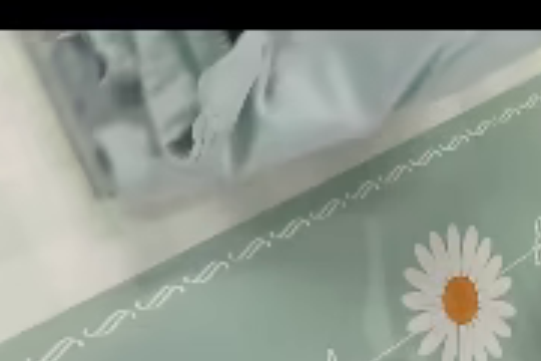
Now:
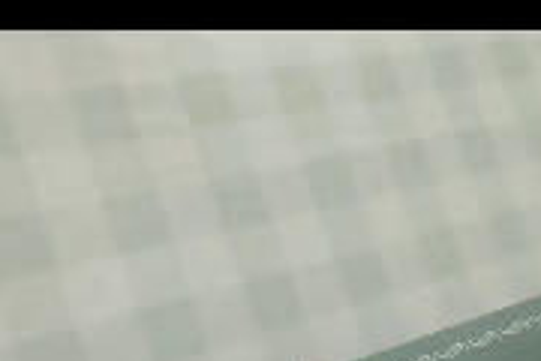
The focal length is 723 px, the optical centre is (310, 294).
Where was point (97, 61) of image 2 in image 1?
out of view
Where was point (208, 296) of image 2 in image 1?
[25, 178]
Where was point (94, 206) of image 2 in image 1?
out of view
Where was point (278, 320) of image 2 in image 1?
[118, 198]
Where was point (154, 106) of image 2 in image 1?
out of view
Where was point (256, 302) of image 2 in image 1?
[89, 179]
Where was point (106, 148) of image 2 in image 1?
out of view
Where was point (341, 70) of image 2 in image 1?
out of view
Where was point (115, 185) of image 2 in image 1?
out of view
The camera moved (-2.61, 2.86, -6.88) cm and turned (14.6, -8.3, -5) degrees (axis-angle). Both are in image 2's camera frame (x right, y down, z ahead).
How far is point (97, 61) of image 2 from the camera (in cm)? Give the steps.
In image 1: out of view, so can't triangulate
Depth ≈ 49.1 cm
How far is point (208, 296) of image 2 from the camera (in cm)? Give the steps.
In image 1: (25, 178)
Lens distortion: small
Corrected for the turn = (25, 178) rotated by (-14.6, 8.3, 5) degrees = (146, 346)
Disparity in x = 146 − 208 = -62 px
Pixels from centre = 146 − 310 = -164 px
Depth = (focal length × move right − pixels from centre × move ahead) ÷ disparity = (723 × (-2.61) − (-164) × (-6.88)) ÷ (-62) = (-1887.03 − 1128.32) ÷ (-62) = -3015.35 ÷ (-62) = 48.6 cm
